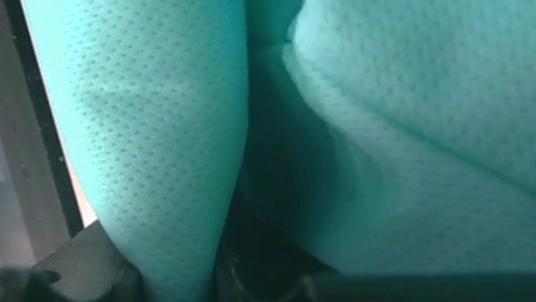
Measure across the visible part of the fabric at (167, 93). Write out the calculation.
Real size ≈ 3.7 cm
Endpoints: (52, 104), (248, 86)
Size in pixels = √((248 − 52)² + (104 − 86)²) = 197 px
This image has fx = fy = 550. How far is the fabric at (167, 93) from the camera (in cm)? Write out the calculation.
Distance = focal length × real size ÷ size in pixels = 550 × 3.7 ÷ 197 = 10.3 cm
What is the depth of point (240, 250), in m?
0.09
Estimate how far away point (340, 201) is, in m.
0.11
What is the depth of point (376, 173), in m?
0.10
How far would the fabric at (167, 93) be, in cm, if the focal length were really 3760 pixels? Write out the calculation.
Distance = focal length × real size ÷ size in pixels = 3760 × 3.7 ÷ 197 = 70.6 cm
